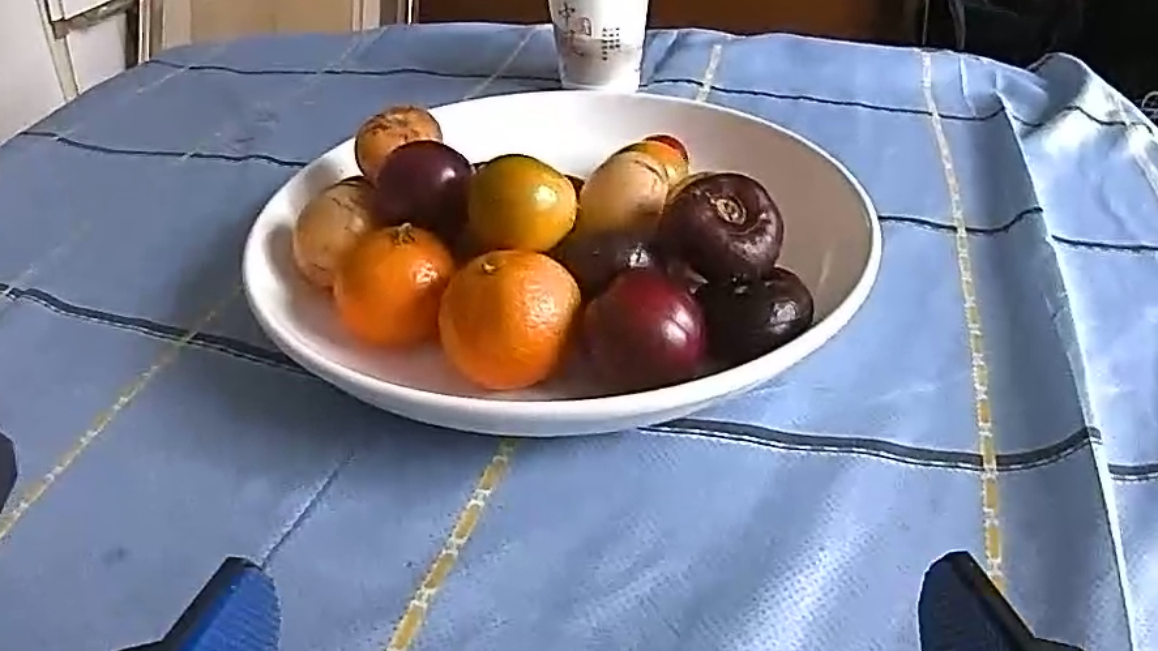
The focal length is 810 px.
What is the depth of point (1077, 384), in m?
0.257
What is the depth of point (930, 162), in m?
0.442
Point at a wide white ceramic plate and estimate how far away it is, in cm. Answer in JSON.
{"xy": [571, 128], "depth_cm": 42.2}
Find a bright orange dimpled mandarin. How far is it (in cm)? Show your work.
Position in the image: (389, 281)
Edges: (375, 344), (408, 226)
Apparent size = √((408 − 375)² + (344 − 226)²) = 123 px
Physical size ≈ 4.4 cm
Distance = focal length × physical size ÷ apparent size = 810 × 4.4 ÷ 123 = 29.0 cm
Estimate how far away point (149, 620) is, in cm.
20.4
